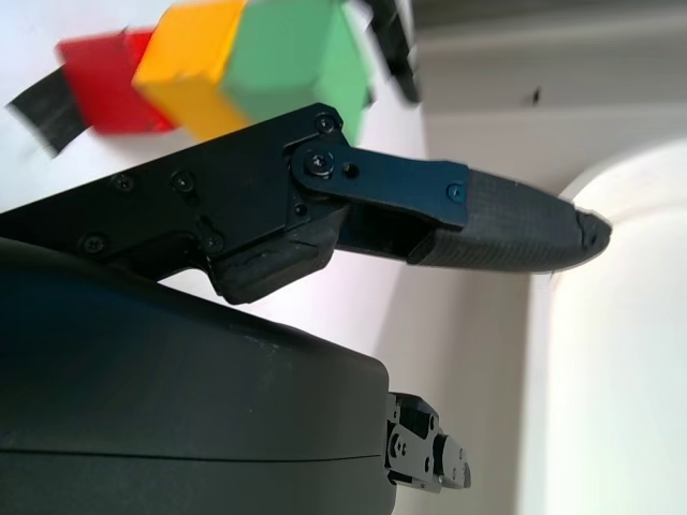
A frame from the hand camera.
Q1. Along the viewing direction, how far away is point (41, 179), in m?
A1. Around 0.213 metres

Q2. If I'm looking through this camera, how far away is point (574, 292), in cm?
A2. Around 104.1 centimetres

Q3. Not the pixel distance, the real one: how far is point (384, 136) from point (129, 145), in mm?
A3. Around 508 millimetres

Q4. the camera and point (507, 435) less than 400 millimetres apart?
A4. Nope

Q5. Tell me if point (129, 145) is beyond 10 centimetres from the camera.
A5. Yep

